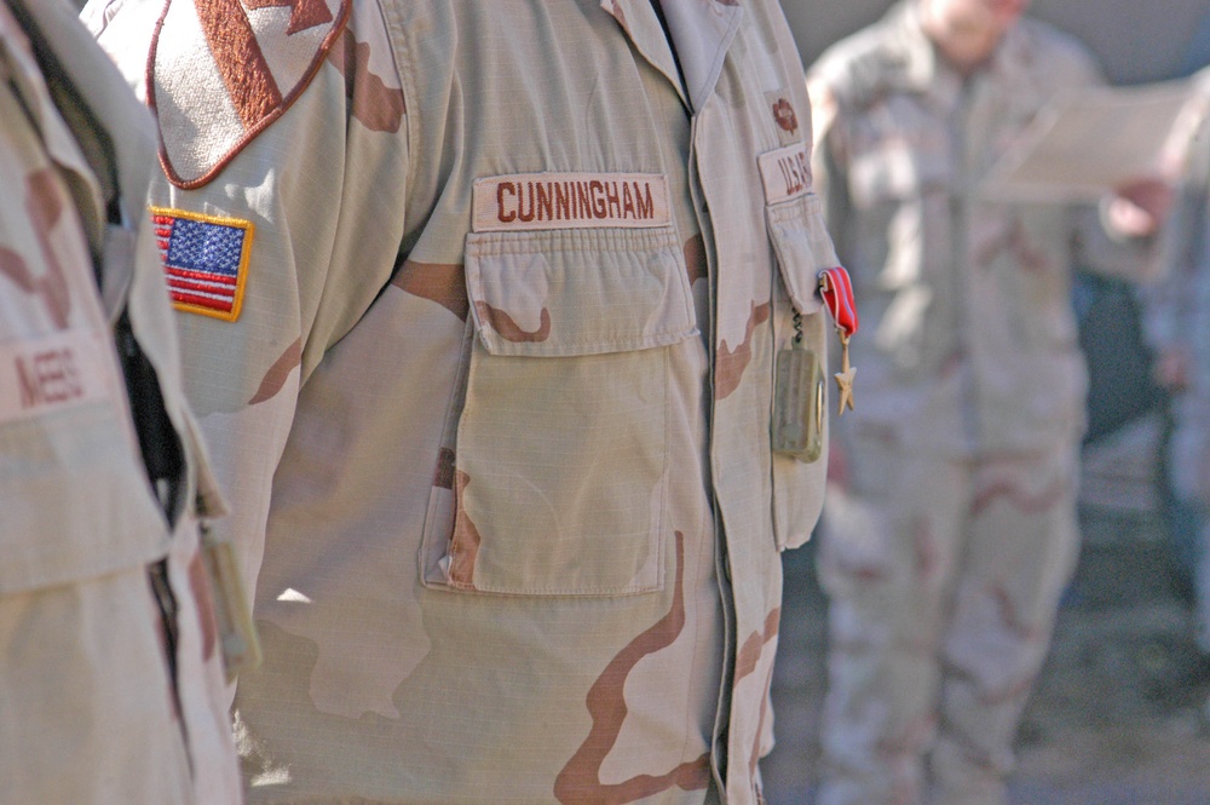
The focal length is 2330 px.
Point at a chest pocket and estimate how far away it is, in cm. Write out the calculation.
Location: (565, 413)
Edges: (536, 594), (594, 231)
Size in the image = √((594 - 536)² + (594 - 231)²) = 368 px
Actual size ≈ 16.5 cm
Depth = focal length × actual size / size in the image = 2330 × 16.5 / 368 = 104.5 cm
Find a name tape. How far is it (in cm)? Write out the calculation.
Location: (569, 202)
Edges: (472, 202), (666, 200)
Size in the image = √((666 - 472)² + (202 - 200)²) = 194 px
Actual size ≈ 8.7 cm
Depth = focal length × actual size / size in the image = 2330 × 8.7 / 194 = 104.5 cm
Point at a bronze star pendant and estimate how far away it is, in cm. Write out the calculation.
Location: (845, 378)
Edges: (842, 332), (842, 414)
Size in the image = 414 - 332 = 82 px
Actual size ≈ 4.3 cm
Depth = focal length × actual size / size in the image = 2330 × 4.3 / 82 = 122.2 cm
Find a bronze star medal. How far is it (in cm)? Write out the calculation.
Location: (843, 327)
Edges: (836, 266), (848, 409)
Size in the image = √((848 - 836)² + (409 - 266)²) = 144 px
Actual size ≈ 7.3 cm
Depth = focal length × actual size / size in the image = 2330 × 7.3 / 144 = 118.1 cm
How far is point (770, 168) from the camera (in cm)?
117.0
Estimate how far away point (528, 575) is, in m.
1.042
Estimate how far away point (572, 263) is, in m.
1.047
